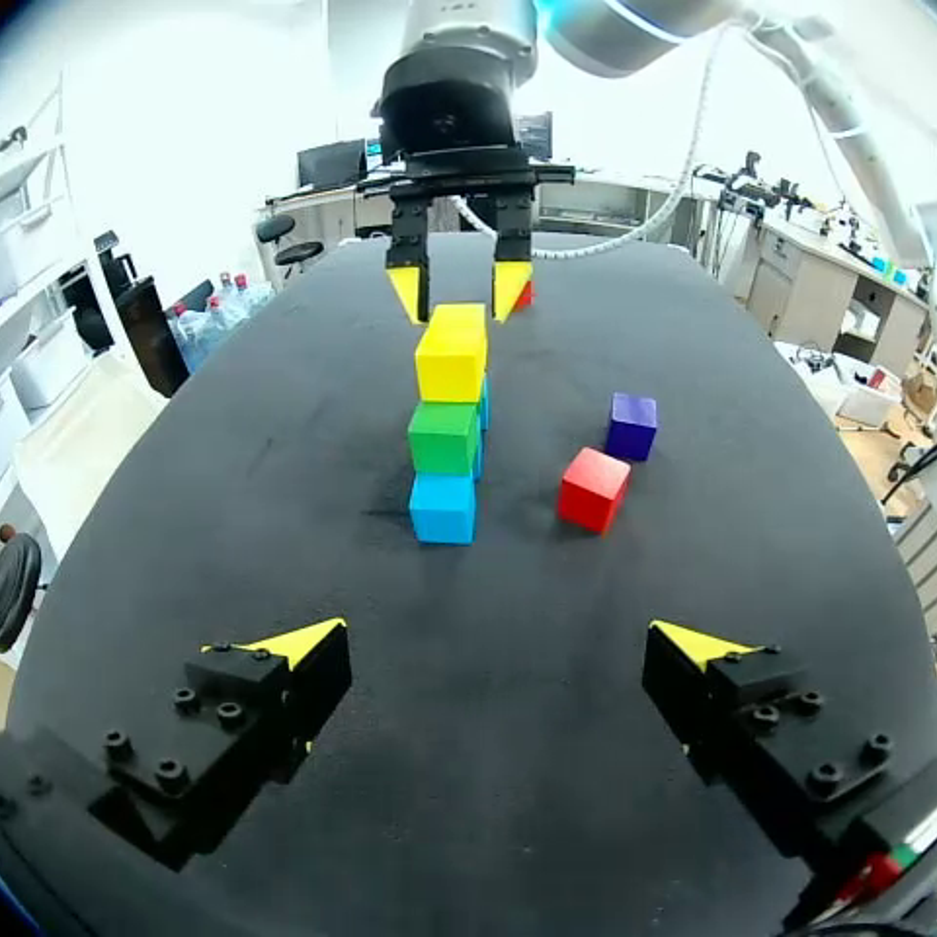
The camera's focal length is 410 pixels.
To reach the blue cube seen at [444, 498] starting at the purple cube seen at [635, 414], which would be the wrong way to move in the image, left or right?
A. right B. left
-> A
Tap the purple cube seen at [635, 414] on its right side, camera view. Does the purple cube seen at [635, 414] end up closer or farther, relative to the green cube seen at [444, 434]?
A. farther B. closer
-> B
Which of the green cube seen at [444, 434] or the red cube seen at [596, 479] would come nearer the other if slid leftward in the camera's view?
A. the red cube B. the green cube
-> A
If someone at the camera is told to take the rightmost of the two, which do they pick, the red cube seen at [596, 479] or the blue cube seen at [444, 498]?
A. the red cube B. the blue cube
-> A
